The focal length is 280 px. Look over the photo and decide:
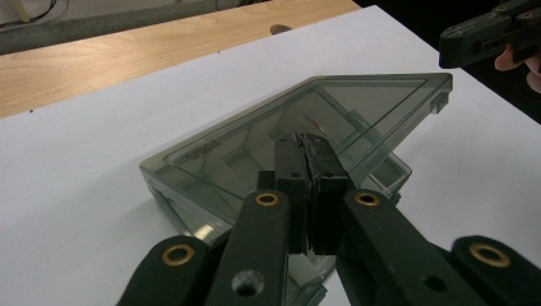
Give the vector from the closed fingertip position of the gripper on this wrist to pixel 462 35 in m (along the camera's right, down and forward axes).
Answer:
(0.119, -0.081, 0.073)

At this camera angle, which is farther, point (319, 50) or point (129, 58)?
point (319, 50)

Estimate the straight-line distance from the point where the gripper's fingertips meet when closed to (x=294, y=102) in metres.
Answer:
0.176

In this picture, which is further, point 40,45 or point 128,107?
point 40,45

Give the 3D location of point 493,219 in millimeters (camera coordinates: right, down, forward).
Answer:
(255, 76, 314)

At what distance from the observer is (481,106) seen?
447 millimetres

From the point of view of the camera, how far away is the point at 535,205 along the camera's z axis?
1.135 feet

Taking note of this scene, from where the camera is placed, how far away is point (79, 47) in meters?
0.317

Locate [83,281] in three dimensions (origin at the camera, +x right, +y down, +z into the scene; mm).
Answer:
(-124, 85, 182)

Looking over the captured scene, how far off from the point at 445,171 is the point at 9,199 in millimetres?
426

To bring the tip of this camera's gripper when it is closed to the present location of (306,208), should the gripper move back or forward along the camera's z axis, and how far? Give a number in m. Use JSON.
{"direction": "back", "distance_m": 0.030}

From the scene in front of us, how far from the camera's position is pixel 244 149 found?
22.8 centimetres

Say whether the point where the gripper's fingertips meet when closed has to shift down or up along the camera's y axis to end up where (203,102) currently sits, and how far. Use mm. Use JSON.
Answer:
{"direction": "up", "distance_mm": 56}

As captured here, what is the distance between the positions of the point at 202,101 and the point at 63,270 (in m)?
0.187

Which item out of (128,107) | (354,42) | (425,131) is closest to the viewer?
(128,107)

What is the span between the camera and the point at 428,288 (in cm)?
4.5

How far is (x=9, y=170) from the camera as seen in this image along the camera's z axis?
206 millimetres

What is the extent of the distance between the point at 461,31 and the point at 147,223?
26.4cm

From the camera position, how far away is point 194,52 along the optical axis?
0.366 metres

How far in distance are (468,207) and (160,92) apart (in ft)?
1.198

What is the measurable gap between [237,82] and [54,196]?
0.209 m

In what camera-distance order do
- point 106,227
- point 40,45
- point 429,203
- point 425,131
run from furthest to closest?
point 40,45
point 425,131
point 429,203
point 106,227

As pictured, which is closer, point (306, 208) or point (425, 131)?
point (306, 208)

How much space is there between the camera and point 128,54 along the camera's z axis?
1.090 feet

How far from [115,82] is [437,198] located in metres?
0.381

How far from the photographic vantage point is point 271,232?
0.205 ft

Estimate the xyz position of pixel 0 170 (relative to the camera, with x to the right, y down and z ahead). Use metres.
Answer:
(-0.200, 0.013, 0.204)
